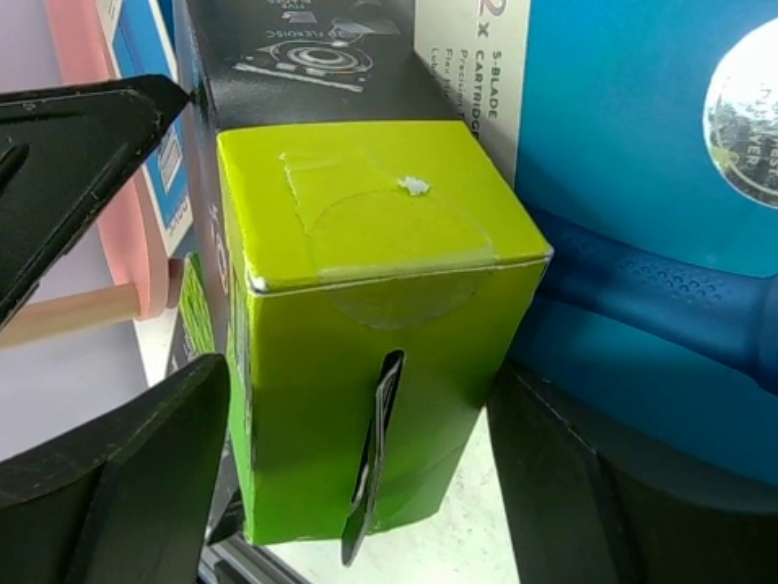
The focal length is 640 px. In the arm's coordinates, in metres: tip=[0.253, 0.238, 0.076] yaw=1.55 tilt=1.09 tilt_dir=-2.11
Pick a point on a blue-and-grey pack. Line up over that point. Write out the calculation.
Blue-and-grey pack: at (687, 217)
Spot straight below the gripper: (478, 321)
Error right in the image ≈ 0.050 m
Error up in the image ≈ 0.042 m
Image right, in the arm's axes = (cos(yaw), sin(yaw)) = (cos(1.55), sin(1.55)) = (0.021, 1.000)
Image up, in the arm's axes = (-sin(yaw), cos(yaw)) = (-1.000, 0.021)
Move = error right * image right + error up * image up = 0.050 * (0.021, 1.000) + 0.042 * (-1.000, 0.021) = (-0.041, 0.051) m
Target = tip + move = (0.253, 0.238) + (-0.041, 0.051) = (0.212, 0.289) m
Distance to move = sqrt((-0.041)^2 + 0.051^2) = 0.065 m
Lined up to begin with (within 0.02 m)? 0.065 >= 0.02, so no
